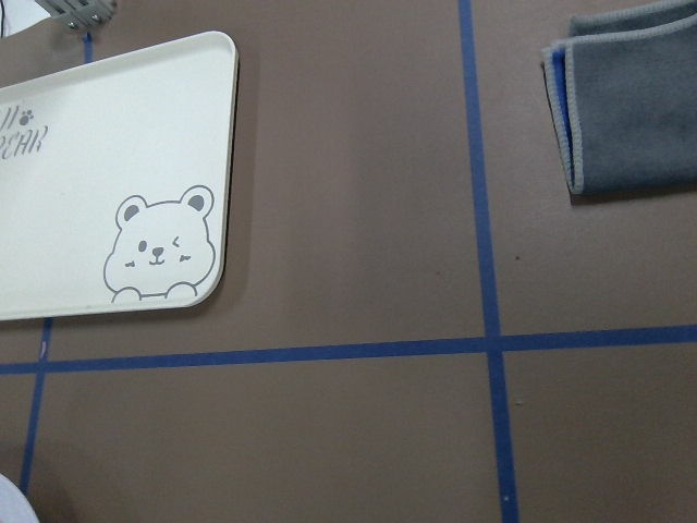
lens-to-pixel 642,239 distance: 318 millimetres
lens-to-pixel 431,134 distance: 386 millimetres
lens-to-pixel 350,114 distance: 415 millimetres
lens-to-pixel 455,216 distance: 362 millimetres
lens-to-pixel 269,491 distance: 354 millimetres
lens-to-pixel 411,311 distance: 355 millimetres
